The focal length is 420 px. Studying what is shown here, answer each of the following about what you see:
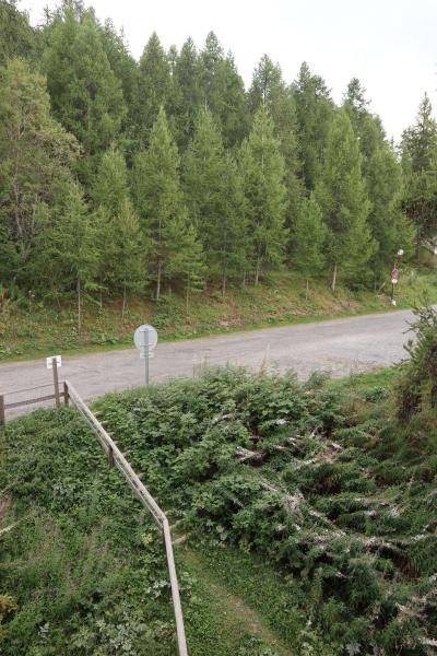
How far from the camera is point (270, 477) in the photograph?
27.9 ft

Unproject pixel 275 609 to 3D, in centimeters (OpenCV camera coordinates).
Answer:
(85, 419, 625)

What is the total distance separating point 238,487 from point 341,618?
2636 mm

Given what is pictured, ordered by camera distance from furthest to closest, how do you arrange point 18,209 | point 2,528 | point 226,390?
point 18,209, point 226,390, point 2,528

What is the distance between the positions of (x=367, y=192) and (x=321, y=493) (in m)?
27.0

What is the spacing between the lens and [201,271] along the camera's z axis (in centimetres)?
2392

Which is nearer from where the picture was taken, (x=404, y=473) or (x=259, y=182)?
(x=404, y=473)

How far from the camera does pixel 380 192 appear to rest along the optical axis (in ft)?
104

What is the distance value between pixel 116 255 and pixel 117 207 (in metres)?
2.52

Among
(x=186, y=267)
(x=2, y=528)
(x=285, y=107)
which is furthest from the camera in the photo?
(x=285, y=107)

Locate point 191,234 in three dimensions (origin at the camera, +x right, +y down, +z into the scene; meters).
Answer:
(-1.39, -4.87, 21.88)

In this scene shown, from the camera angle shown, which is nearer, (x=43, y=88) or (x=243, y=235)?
(x=43, y=88)

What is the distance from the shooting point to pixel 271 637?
579cm

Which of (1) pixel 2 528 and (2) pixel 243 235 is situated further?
(2) pixel 243 235

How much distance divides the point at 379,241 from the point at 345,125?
8674mm

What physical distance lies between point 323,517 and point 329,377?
17.3 ft

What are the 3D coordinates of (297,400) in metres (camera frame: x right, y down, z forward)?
(1.96, 1.80, 10.41)

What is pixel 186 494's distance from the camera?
330 inches

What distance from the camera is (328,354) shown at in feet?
57.4

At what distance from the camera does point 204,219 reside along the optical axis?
2423 cm

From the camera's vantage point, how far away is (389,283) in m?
33.0

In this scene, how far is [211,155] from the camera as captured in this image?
2461 cm

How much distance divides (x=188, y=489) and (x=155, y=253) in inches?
603
